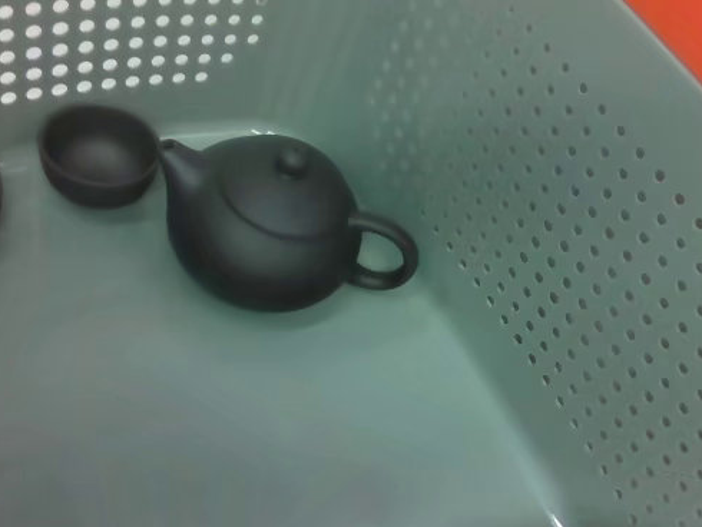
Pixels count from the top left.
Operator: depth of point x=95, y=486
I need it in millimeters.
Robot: Close to 309 mm.
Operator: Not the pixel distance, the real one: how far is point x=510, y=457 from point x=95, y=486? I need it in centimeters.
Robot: Best guess: 16.9 cm.
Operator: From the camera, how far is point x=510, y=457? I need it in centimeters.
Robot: I'd say 36.9 cm.
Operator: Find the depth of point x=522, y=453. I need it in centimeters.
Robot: Its depth is about 37.2 cm.
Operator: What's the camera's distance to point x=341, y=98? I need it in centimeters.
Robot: It's roughly 41.1 cm from the lens.
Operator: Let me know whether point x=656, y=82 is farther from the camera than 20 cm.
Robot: Yes.
